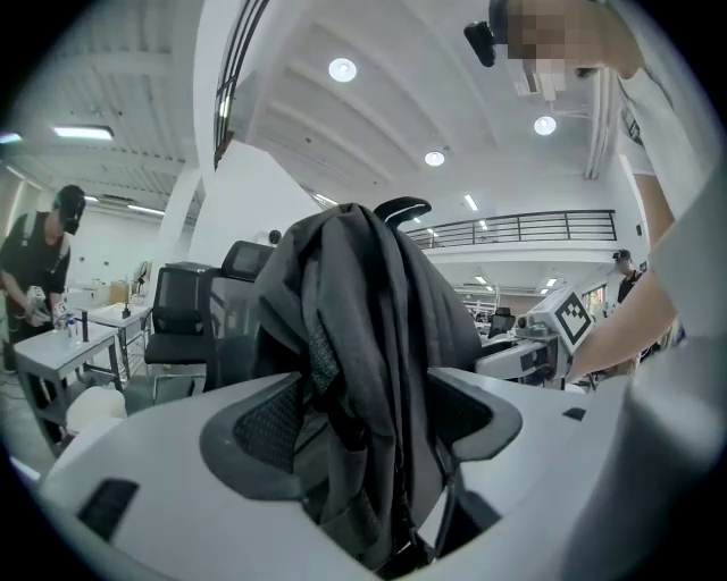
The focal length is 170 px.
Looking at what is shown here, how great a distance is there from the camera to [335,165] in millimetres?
5269

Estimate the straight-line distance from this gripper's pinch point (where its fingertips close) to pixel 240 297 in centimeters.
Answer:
71.9

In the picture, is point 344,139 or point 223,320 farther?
point 344,139

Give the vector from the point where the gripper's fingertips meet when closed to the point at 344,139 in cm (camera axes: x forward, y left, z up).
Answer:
(404.1, 61.1, 462.1)

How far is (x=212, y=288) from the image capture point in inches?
20.82

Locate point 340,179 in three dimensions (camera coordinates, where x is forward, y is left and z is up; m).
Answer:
(6.045, 0.970, 4.370)

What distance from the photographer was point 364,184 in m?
6.253

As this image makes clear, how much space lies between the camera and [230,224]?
229.2 centimetres

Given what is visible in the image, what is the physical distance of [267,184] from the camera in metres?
2.652

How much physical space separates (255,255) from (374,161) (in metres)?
6.176

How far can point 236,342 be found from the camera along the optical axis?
0.583 m

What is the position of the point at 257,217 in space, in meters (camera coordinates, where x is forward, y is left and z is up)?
(2.588, 1.884, 1.284)

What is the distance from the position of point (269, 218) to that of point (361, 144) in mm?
3956

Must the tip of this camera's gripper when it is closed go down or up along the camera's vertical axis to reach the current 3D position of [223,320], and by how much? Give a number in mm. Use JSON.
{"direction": "down", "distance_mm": 66}

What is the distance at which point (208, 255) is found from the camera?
6.912ft

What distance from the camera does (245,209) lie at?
2.444 m

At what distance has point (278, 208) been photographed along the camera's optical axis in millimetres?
2844

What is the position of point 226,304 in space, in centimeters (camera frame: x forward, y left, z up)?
(56.9, 54.5, -5.7)

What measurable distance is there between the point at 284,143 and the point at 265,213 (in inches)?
143.48

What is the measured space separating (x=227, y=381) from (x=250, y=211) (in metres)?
2.992

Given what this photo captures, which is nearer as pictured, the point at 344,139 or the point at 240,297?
the point at 240,297

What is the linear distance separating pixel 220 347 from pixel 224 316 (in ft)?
0.415

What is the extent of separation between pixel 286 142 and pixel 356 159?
7.654 ft
